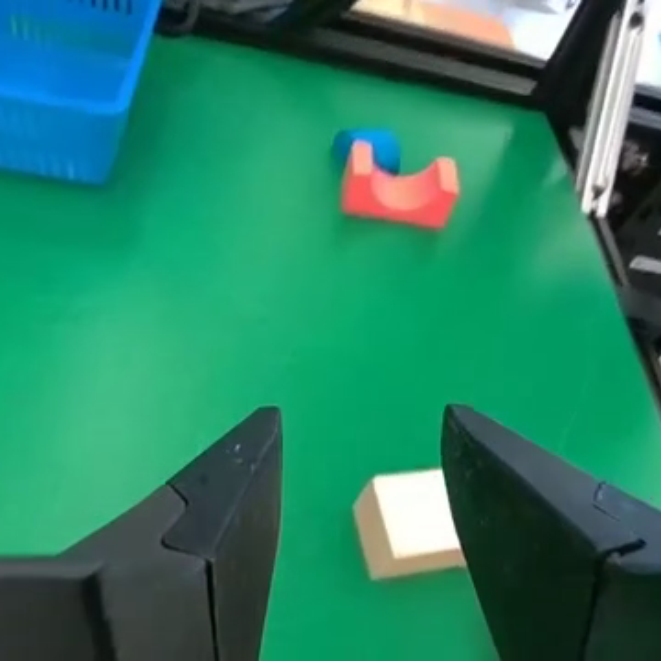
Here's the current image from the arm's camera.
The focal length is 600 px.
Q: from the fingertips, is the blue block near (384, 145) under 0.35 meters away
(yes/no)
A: Yes.
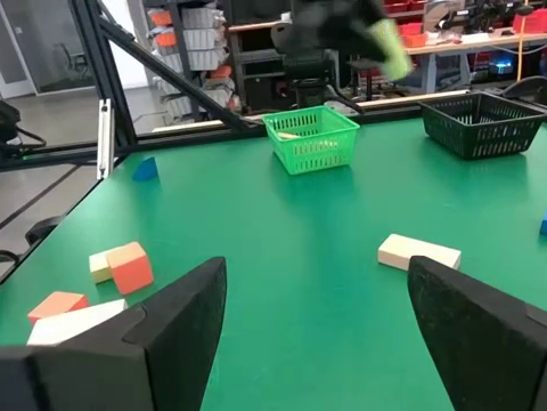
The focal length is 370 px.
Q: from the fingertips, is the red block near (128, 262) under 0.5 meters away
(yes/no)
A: Yes.
